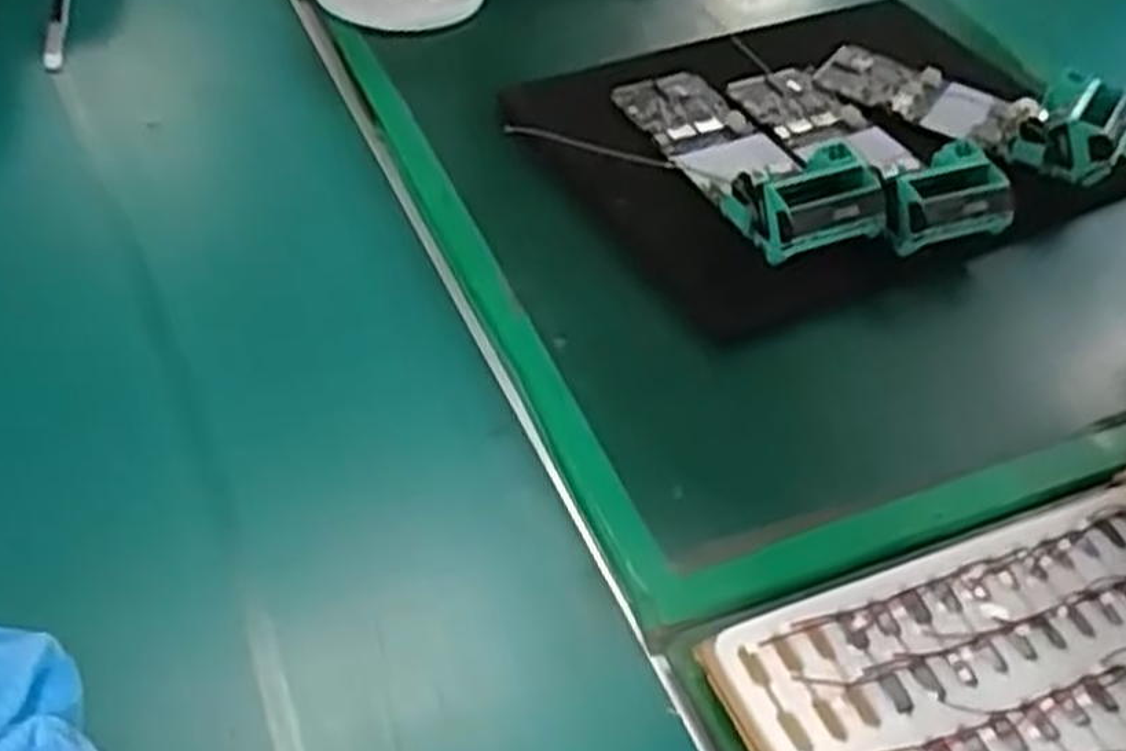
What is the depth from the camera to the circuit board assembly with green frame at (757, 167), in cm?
63.5
